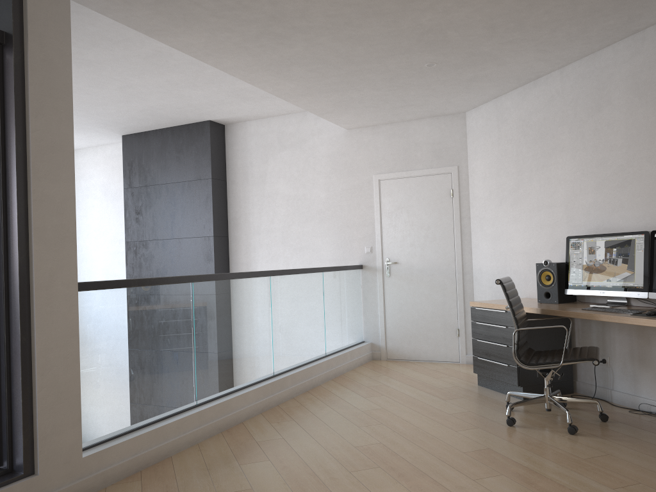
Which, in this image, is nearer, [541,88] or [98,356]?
[98,356]

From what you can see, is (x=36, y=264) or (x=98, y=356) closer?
(x=36, y=264)

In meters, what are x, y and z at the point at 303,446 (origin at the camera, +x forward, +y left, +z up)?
(3.57, 0.15, -1.26)

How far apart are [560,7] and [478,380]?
3079mm

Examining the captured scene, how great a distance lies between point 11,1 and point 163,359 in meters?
2.14

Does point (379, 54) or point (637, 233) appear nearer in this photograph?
point (637, 233)

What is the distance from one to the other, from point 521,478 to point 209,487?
162cm

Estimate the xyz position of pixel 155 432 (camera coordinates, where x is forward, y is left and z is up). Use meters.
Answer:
(3.40, 1.03, -1.11)

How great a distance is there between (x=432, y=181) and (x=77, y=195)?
5.54m

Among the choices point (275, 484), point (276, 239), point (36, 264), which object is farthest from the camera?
point (276, 239)

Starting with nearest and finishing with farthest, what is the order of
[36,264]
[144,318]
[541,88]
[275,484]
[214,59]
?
[36,264], [275,484], [144,318], [214,59], [541,88]

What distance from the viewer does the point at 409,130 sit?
20.9 feet

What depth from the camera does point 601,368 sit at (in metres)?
4.44

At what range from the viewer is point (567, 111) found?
4.71 m

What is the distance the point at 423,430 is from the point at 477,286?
8.25 feet

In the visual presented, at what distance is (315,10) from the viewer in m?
3.48

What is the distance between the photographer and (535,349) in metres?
4.54

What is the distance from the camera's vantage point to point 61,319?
9.33 feet

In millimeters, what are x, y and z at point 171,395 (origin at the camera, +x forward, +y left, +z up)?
(3667, 1011, -965)

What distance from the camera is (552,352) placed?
13.3 ft

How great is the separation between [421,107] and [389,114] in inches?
15.8

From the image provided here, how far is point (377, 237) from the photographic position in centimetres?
653

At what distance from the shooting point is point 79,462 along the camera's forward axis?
2902 mm
